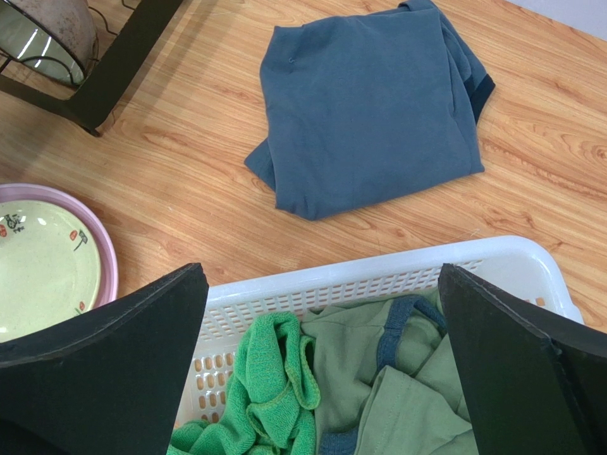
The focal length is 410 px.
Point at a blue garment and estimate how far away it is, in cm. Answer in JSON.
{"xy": [379, 86], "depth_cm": 41.8}
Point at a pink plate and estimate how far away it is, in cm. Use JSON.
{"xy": [14, 191], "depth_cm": 37.6}
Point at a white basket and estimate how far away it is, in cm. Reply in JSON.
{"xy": [508, 260], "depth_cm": 31.8}
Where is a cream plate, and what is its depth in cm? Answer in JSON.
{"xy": [11, 283], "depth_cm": 37.1}
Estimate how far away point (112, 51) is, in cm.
37.6
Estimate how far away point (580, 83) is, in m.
0.479
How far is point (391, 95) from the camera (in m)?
0.417
